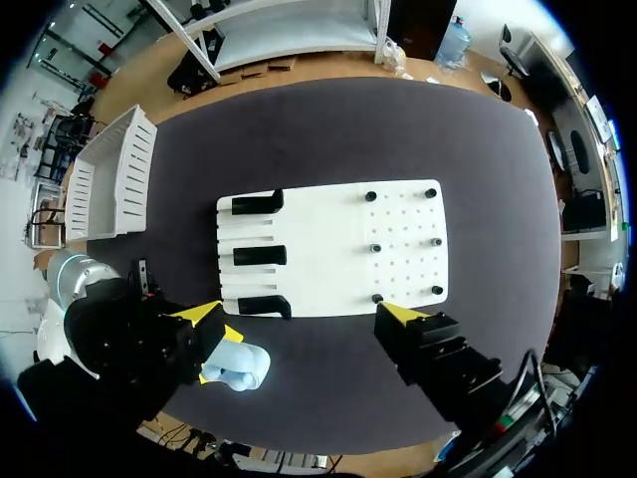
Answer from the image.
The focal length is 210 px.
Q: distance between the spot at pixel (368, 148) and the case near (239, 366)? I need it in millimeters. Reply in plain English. Estimated: 270 millimetres.
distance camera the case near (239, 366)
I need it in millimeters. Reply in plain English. Estimated at 97 millimetres.
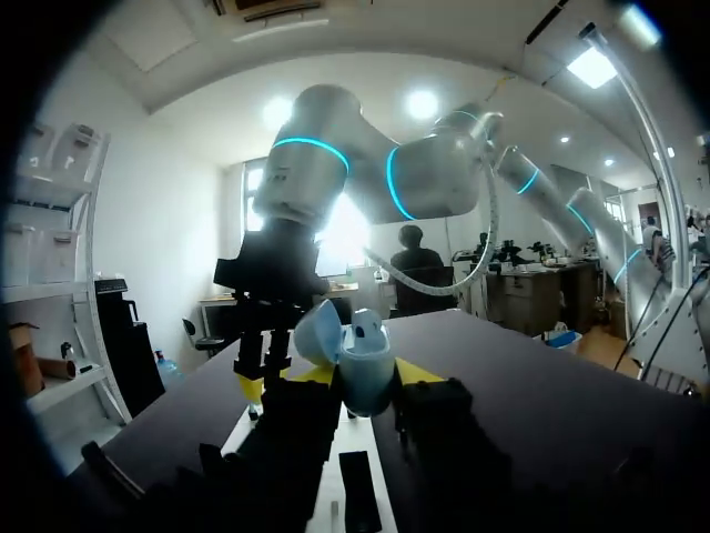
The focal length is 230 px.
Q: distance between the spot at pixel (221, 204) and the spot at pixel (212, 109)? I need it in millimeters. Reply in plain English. Estimated: 1340 millimetres.
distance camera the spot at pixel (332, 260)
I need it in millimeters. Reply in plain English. Estimated at 2381 millimetres.
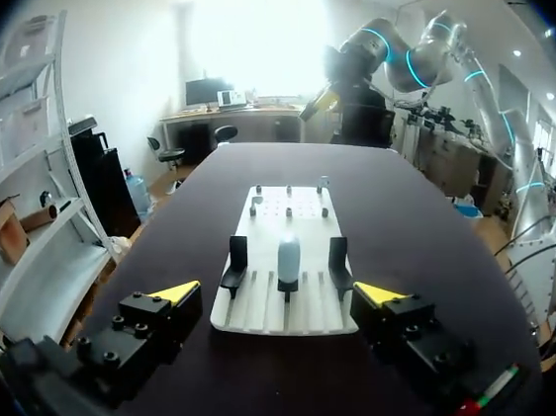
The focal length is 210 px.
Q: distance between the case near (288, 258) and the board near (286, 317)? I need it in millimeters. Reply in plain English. Estimated: 63 millimetres.
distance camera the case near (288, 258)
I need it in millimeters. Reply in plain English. Estimated at 198 millimetres.
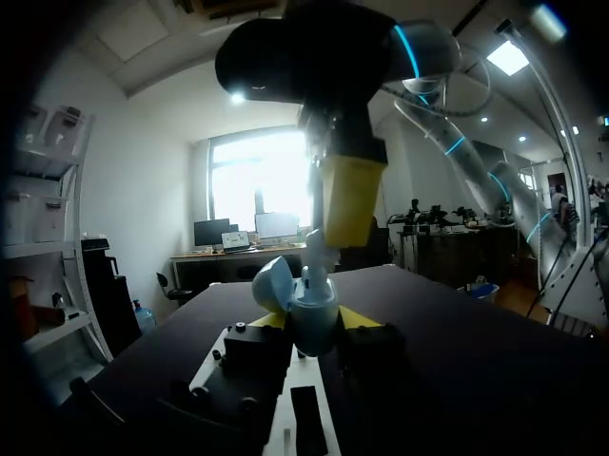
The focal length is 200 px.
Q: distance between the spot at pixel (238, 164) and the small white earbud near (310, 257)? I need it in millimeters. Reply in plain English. Estimated: 2960 millimetres.
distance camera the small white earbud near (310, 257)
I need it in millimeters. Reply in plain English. Estimated at 98 millimetres.
